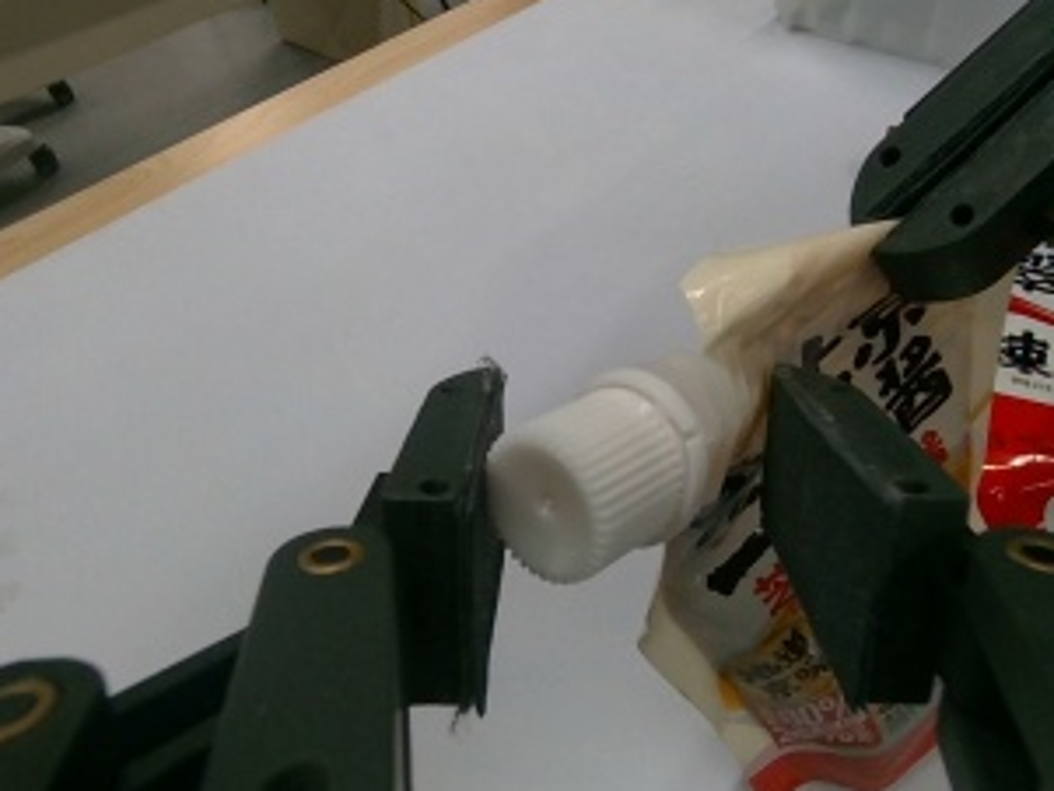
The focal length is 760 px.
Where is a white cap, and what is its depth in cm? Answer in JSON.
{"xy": [604, 474], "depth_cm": 9.3}
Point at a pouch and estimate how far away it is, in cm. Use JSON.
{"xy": [723, 614], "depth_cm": 13.1}
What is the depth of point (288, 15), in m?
1.927
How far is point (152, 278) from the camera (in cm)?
35.9
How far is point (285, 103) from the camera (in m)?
0.511
